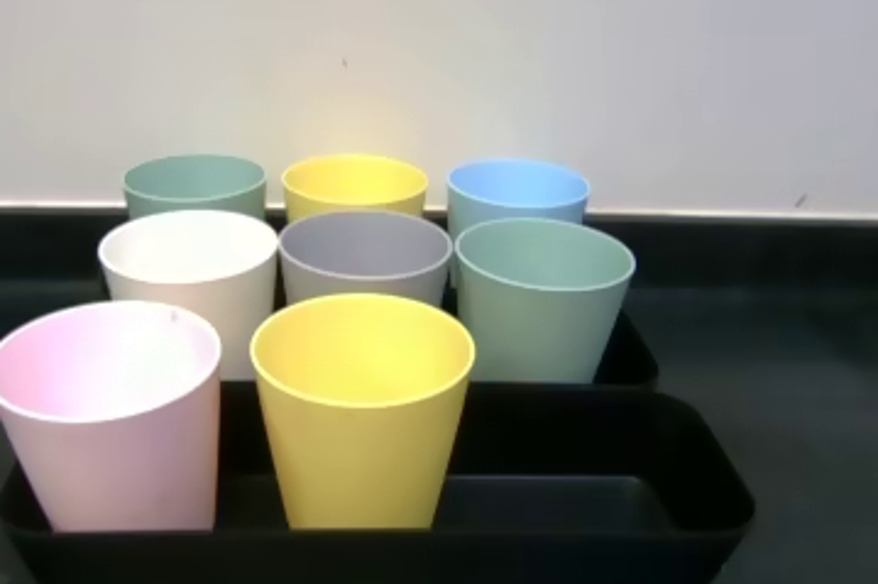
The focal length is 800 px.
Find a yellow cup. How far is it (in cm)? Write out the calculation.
Position in the image: (363, 357)
Edge pixels: (361, 294), (361, 526)
Size in pixels = 526 - 294 = 232 px
Physical size ≈ 8.7 cm
Depth = focal length × physical size / size in pixels = 800 × 8.7 / 232 = 30.0 cm
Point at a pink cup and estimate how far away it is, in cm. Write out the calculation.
Position in the image: (101, 375)
Edge pixels: (101, 304), (105, 529)
Size in pixels = √((105 - 101)² + (529 - 304)²) = 225 px
Physical size ≈ 8.2 cm
Depth = focal length × physical size / size in pixels = 800 × 8.2 / 225 = 29.2 cm
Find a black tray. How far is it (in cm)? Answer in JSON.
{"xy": [622, 470], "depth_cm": 35.9}
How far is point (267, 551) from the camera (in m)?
0.275
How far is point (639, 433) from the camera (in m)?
0.348
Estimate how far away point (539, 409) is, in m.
0.341
